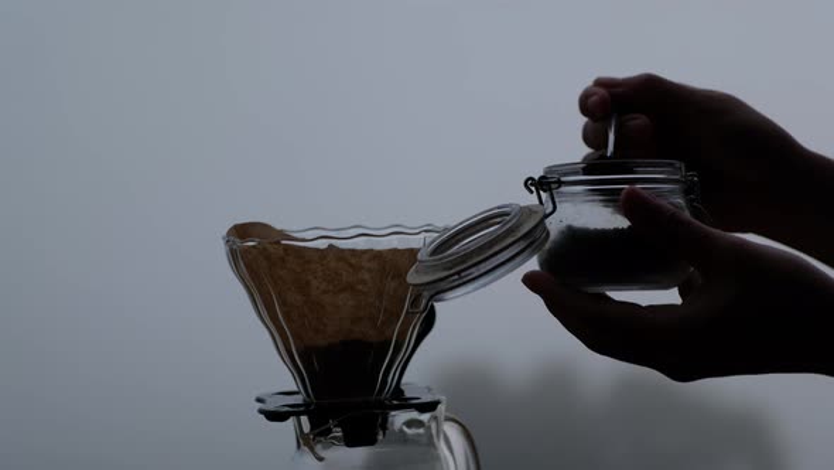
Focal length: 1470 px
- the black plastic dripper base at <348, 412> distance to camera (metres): 0.764
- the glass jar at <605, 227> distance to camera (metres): 0.779
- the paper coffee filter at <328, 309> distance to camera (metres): 0.790
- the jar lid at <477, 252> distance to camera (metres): 0.744
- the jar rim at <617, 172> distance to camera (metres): 0.789
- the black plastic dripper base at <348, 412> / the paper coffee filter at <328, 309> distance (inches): 2.3
